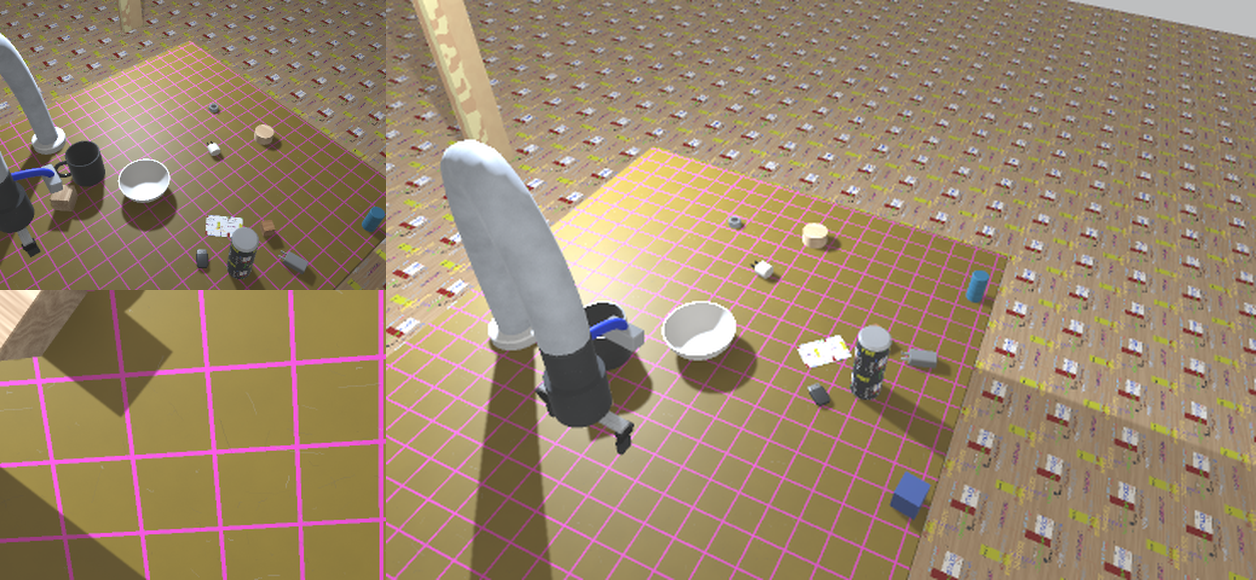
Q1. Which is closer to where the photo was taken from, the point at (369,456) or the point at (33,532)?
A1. the point at (369,456)

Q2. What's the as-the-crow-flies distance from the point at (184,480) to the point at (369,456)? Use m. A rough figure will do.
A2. ~0.11 m

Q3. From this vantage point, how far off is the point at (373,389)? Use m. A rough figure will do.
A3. ~0.22 m

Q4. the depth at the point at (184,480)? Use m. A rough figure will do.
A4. ~0.24 m

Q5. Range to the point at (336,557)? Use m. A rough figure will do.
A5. ~0.24 m

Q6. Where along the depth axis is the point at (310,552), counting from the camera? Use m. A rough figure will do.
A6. ~0.24 m

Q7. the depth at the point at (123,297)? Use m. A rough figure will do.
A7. ~0.22 m

